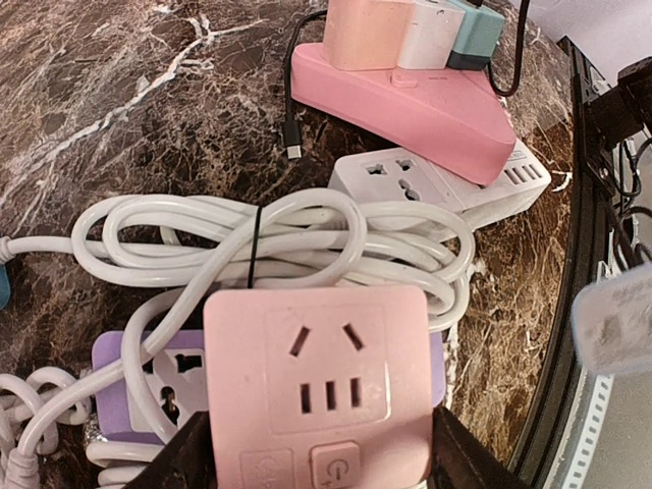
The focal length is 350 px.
Operator: depth from camera for the spot at pixel (517, 359)
Reply in plain English.
Robot: The spot at pixel (517, 359) has a depth from the camera of 20.9 centimetres.
Operator: Need depth of the spot at pixel (366, 52) from the camera. Reply in plain English.
Robot: Looking through the camera, the spot at pixel (366, 52) is about 16.2 centimetres away.
Operator: between the spot at pixel (276, 373) and the spot at pixel (498, 183) which is further from camera
Reply in plain English.
Robot: In this photo, of the spot at pixel (276, 373) and the spot at pixel (498, 183), the more distant one is the spot at pixel (498, 183).
Operator: The spot at pixel (299, 365) and the spot at pixel (209, 219): which is further from the camera? Reply in plain English.
Robot: Measured from the camera, the farther of the spot at pixel (299, 365) and the spot at pixel (209, 219) is the spot at pixel (209, 219).
Operator: dist the spot at pixel (502, 307) to the spot at pixel (366, 52)? Reply in plain English.
Robot: A string stretched from the spot at pixel (502, 307) to the spot at pixel (366, 52) would measure 18.3 centimetres.
Operator: please estimate depth for the spot at pixel (502, 307)
Reply in plain English.
Robot: The camera's distance to the spot at pixel (502, 307) comes out to 21.5 centimetres.
